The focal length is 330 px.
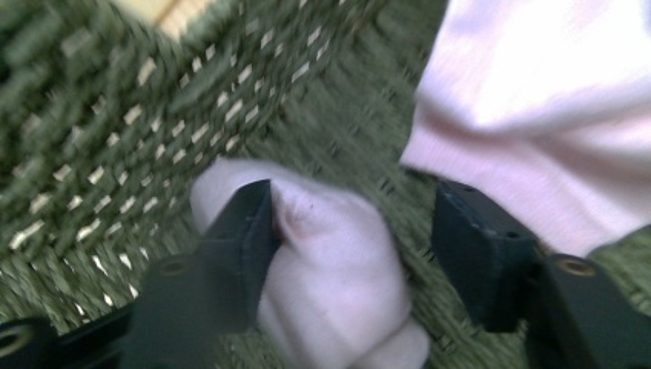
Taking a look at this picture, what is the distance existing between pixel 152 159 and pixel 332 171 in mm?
66

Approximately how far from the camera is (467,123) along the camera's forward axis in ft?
0.327

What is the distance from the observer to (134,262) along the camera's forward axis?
0.457 ft

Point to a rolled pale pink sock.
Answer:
[338,283]

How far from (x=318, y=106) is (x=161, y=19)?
0.106 metres

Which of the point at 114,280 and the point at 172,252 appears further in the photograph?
the point at 172,252

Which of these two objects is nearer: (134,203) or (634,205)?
(634,205)

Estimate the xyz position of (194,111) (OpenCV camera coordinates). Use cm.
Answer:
(-4.1, -2.3, 10.5)

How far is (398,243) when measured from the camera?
127mm

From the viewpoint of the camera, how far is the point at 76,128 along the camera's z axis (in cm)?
8.1

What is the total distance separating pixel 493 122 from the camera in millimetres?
97

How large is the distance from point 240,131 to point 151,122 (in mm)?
41

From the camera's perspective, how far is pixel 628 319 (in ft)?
0.170

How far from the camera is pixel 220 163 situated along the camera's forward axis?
0.426 ft

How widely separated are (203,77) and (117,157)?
0.035m

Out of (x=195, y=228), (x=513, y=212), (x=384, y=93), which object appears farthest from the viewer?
(x=195, y=228)

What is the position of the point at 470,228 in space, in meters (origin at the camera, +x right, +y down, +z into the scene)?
(0.033, 0.010, 0.075)

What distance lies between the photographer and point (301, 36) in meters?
0.112
